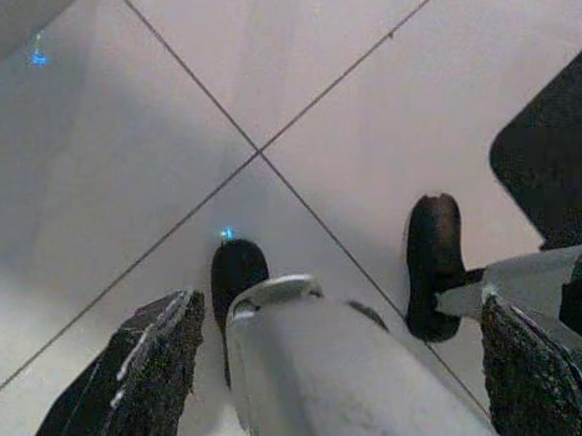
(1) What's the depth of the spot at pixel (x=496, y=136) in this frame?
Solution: Somewhere near 71.3 cm.
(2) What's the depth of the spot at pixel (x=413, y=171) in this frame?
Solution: Somewhere near 68.8 cm.
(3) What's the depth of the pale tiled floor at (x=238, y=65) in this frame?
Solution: Somewhere near 63.3 cm.
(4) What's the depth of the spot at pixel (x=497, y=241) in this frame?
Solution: Somewhere near 72.5 cm.
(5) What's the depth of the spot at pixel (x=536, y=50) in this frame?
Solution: Somewhere near 72.7 cm.
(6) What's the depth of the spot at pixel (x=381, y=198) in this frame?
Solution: Somewhere near 68.0 cm.
